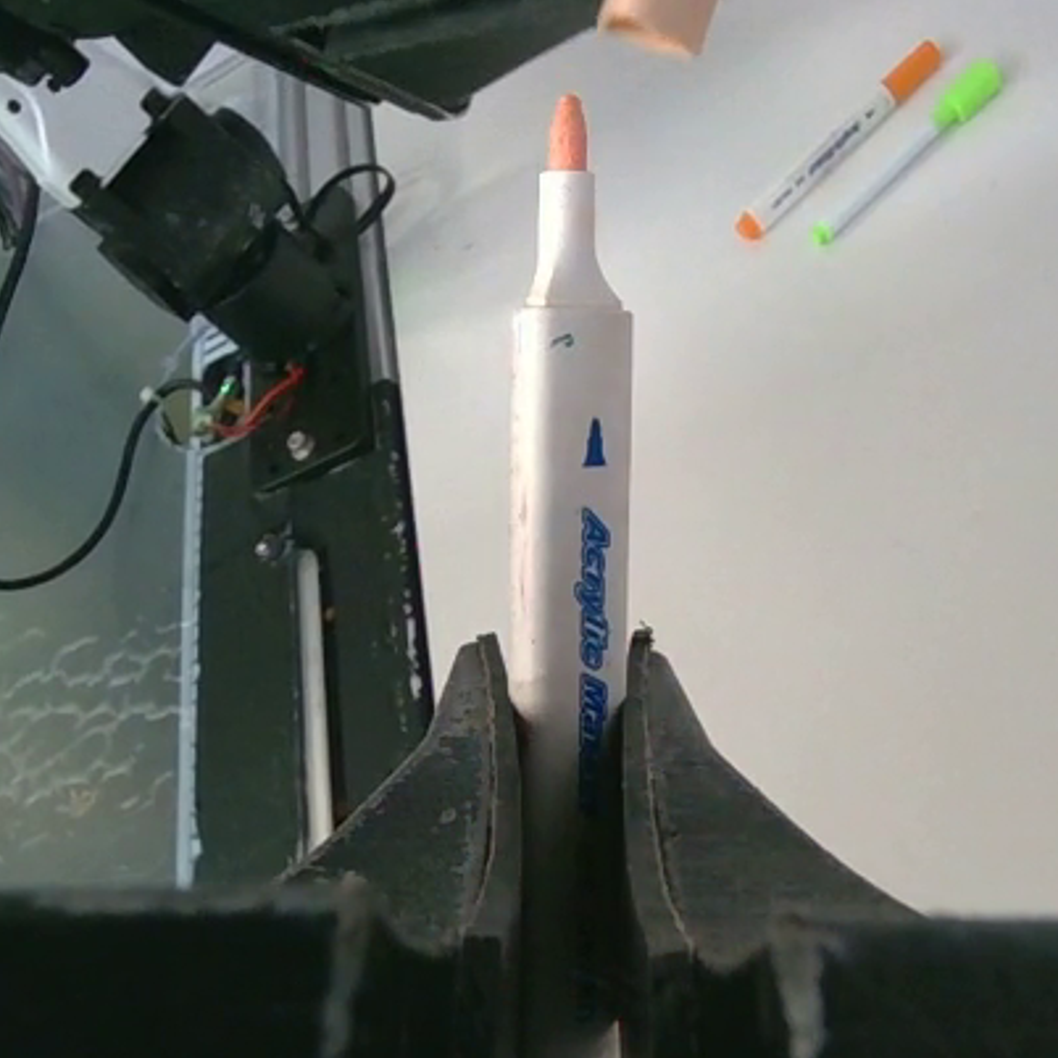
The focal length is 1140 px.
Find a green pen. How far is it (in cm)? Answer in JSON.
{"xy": [972, 88], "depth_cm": 48.8}
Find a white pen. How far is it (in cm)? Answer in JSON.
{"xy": [569, 325], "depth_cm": 11.0}
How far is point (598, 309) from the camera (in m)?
0.111
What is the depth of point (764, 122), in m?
0.547
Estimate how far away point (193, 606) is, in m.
0.563
